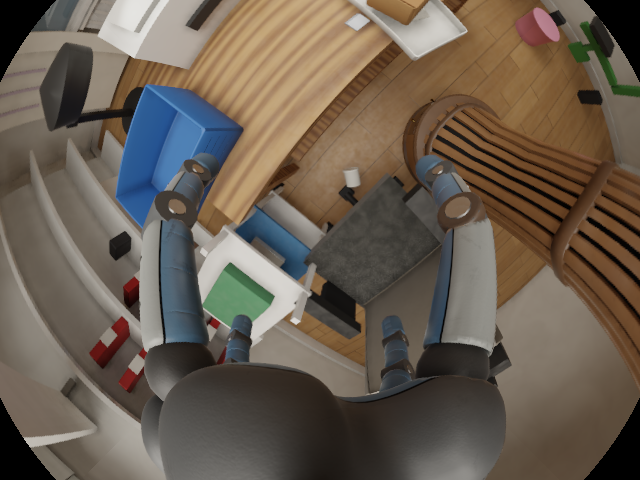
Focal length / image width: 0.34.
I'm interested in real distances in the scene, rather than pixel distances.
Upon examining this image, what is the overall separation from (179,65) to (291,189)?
1.00 metres

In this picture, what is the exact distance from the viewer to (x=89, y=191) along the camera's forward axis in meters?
0.96

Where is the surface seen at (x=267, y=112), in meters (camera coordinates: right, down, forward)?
(-0.136, -0.331, 0.480)

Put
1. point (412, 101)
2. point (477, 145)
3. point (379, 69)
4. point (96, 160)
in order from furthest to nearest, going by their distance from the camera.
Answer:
point (96, 160) > point (412, 101) > point (379, 69) > point (477, 145)

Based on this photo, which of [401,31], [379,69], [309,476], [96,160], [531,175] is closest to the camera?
[309,476]

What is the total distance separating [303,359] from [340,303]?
1212mm

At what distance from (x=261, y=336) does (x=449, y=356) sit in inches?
54.66

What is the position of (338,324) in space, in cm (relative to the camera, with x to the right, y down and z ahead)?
(7.4, 34.0, 81.9)

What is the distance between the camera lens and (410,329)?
0.63 metres

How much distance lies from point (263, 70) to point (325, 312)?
2.719ft

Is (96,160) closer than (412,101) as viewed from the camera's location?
No

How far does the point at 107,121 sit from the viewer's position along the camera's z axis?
120.9 centimetres

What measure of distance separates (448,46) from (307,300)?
162.7 centimetres

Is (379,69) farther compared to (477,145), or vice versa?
(379,69)

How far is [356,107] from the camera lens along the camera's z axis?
1058mm

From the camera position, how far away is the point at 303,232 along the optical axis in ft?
4.02

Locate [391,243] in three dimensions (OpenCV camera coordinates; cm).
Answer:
(29.2, 1.4, 84.5)

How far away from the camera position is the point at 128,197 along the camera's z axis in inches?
19.64

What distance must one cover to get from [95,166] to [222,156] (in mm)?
2188

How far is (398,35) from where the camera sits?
33.4cm

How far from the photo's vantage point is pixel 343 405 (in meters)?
0.04

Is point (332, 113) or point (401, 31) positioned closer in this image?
point (401, 31)

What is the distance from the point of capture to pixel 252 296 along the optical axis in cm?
74.1
